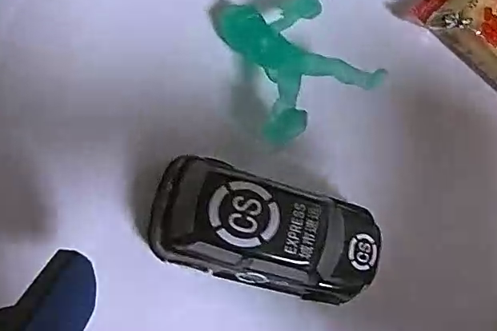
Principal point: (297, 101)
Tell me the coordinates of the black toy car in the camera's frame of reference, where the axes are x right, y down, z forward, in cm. (-0.9, 3.4, 13.5)
